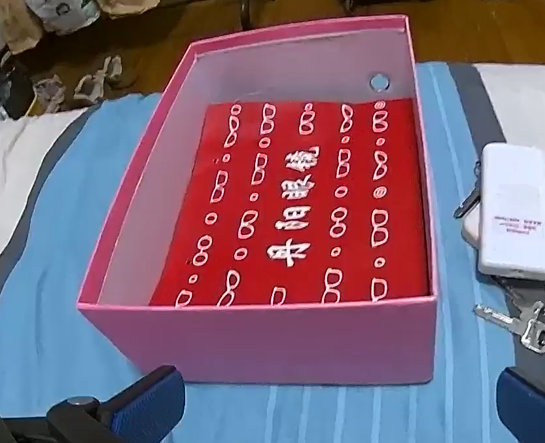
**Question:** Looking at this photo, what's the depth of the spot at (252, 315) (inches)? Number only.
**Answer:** 9.5

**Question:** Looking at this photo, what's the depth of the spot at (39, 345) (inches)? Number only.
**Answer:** 15.7

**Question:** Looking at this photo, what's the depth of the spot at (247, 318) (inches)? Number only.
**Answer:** 9.7

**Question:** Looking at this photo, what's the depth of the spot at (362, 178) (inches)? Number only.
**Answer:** 15.5

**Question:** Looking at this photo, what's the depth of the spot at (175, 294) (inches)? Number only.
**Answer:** 14.3

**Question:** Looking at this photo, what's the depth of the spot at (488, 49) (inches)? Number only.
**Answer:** 50.3

